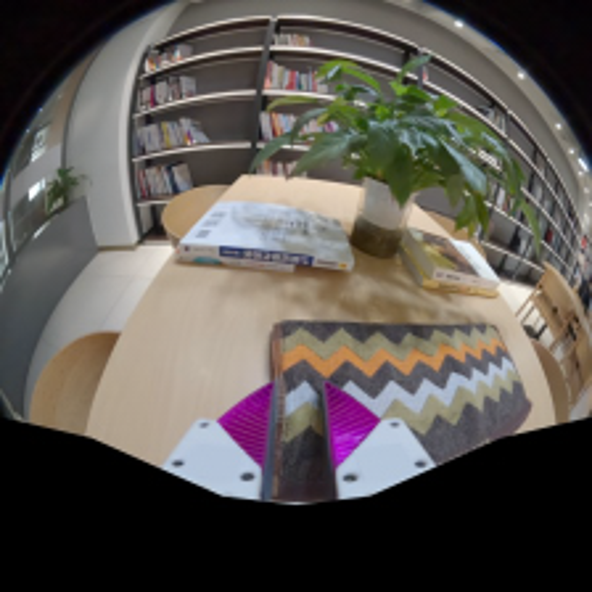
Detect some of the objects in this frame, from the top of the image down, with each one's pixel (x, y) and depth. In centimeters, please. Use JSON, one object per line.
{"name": "wooden chair", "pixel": [188, 207], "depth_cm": 64.2}
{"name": "wooden chair", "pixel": [437, 218], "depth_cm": 79.5}
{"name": "thick white book", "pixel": [247, 231], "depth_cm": 34.4}
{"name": "yellow book", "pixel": [410, 265], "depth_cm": 37.1}

